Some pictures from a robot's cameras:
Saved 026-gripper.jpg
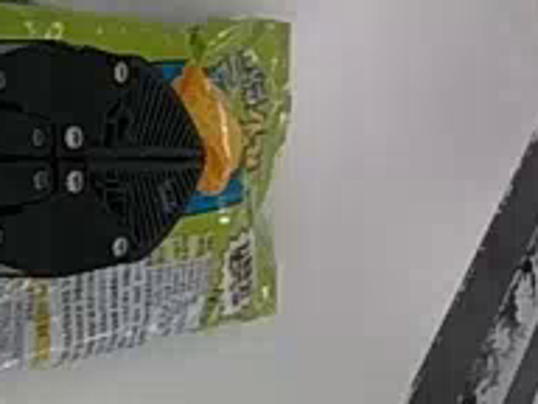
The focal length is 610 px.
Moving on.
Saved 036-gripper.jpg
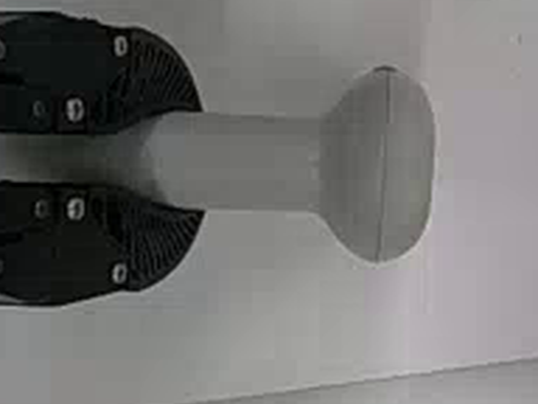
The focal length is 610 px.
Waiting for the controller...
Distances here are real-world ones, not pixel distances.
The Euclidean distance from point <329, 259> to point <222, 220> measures 2.2 inches.
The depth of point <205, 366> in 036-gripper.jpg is 10.9 inches.
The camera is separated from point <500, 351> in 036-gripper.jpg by 13.3 inches.
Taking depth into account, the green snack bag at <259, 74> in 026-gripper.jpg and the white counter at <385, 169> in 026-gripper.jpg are 6.7 inches apart.
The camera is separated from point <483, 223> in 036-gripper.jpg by 12.4 inches.
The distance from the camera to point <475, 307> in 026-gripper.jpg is 84.7 inches.
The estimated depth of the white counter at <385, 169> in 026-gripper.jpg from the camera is 17.9 inches.
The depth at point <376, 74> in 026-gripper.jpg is 16.7 inches.
